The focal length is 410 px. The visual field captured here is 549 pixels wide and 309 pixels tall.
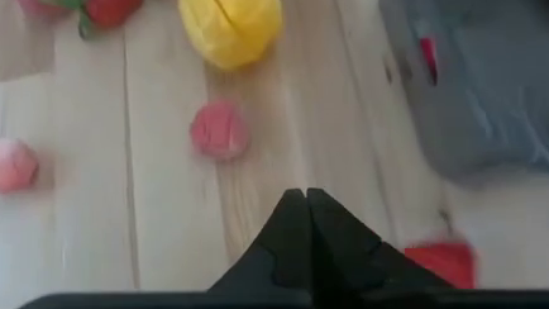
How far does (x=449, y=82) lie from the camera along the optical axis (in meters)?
0.138

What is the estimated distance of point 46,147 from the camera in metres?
0.220

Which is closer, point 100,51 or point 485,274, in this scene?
point 485,274

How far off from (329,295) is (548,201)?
0.511 ft

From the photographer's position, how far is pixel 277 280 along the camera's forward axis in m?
0.062

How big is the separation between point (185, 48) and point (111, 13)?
44 millimetres

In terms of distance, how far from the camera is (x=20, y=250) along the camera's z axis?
20.8cm

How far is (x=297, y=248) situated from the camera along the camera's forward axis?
0.073 m

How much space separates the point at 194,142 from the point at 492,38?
0.156 m

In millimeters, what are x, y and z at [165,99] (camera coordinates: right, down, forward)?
(-59, -30, 219)

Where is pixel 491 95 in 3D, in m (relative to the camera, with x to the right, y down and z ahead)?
(0.105, -0.029, 0.199)

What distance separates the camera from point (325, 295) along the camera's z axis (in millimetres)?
81

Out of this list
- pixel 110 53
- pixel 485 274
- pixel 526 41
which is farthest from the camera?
pixel 110 53

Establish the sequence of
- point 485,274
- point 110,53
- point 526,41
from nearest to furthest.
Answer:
point 485,274 → point 526,41 → point 110,53

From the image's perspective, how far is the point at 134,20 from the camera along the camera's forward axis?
0.232 metres

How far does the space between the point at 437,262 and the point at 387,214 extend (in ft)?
0.094

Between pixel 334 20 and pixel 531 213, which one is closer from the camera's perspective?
pixel 531 213

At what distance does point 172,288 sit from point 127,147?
0.247 ft

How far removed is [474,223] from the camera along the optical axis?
188mm

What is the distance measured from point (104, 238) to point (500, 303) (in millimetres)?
200

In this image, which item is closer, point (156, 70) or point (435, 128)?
point (435, 128)

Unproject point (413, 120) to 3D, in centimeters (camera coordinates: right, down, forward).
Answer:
(6.7, -1.7, 20.1)

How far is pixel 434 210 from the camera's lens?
0.627ft
